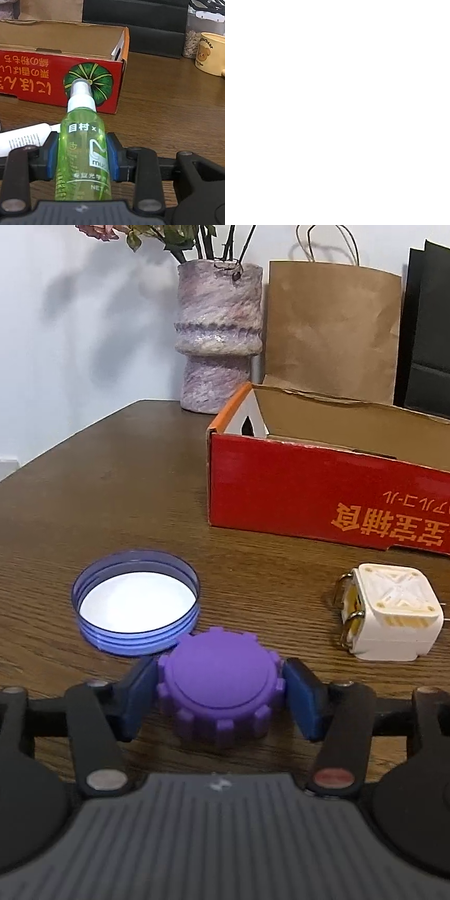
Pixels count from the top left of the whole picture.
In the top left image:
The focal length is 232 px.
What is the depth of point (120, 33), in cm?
46.1
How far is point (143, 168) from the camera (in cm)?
7.9
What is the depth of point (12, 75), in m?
0.29
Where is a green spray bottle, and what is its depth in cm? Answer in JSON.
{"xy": [82, 150], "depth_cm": 11.5}
